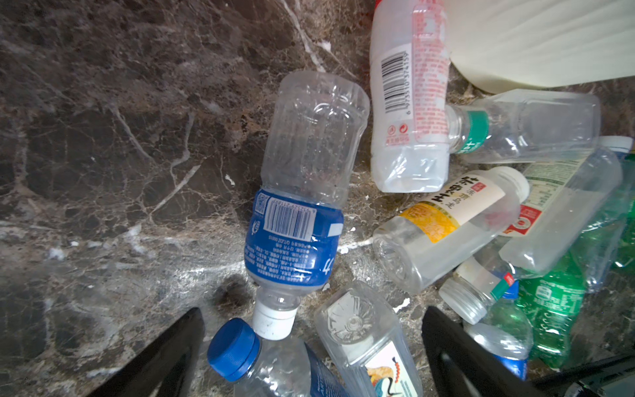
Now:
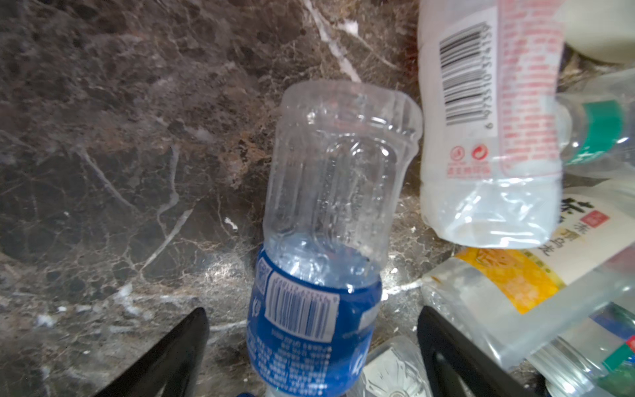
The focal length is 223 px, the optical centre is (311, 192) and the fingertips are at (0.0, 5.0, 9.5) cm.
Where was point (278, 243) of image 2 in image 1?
[275, 178]
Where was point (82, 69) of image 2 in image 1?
[124, 45]
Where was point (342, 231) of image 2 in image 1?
[318, 169]
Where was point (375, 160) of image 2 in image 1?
[341, 122]
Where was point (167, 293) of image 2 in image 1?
[171, 235]
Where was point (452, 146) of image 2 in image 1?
[389, 125]
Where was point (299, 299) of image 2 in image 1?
[290, 210]
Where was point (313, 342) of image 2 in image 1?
[298, 241]
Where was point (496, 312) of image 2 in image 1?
[419, 243]
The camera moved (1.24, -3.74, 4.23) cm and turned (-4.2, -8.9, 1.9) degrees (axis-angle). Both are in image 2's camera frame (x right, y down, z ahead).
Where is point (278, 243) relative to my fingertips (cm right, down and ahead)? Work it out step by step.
In image 1: (275, 178)
Lens distortion: small
Without the rotation = (275, 178) rotated by (4.2, 8.9, -1.9) degrees = (309, 162)
Disparity in y = 162 - 243 = -81 px
Pixels from centre = 162 - 192 = -30 px
Depth = (focal length * move down - pixels from centre * move ahead) / disparity = (223 * (-3.74) - (-30) * 4.23) / (-81) = (-834.02 - (-126.9)) / (-81) = -707.12 / (-81) = 8.7 cm
Right of the camera ~ -1.3 cm
Down from the camera ~ 1.8 cm
Offset = (right, down, depth) - fingertips = (-1.3, 1.8, 8.7) - (0.0, 5.0, 9.5) = (-1.3, -3.2, -0.8) cm
Would closing now pinch that exact spot? no
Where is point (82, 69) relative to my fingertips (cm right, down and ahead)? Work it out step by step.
In image 1: (124, 45)
Lens distortion: small
Without the rotation = (124, 45) rotated by (4.2, 8.9, -1.9) degrees = (165, 44)
Disparity in x = 165 - 82 = 83 px
Pixels from centre = 165 - 311 = -146 px
Depth = (focal length * move right - pixels from centre * move ahead) / disparity = (223 * 1.24 - (-146) * 4.23) / 83 = (276.52 - (-617.58)) / 83 = 894.1 / 83 = 10.8 cm
Right of the camera ~ -11.2 cm
Down from the camera ~ -5.6 cm
Offset = (right, down, depth) - fingertips = (-11.2, -5.6, 10.8) - (0.0, 5.0, 9.5) = (-11.2, -10.6, 1.3) cm
Would closing now pinch that exact spot? no
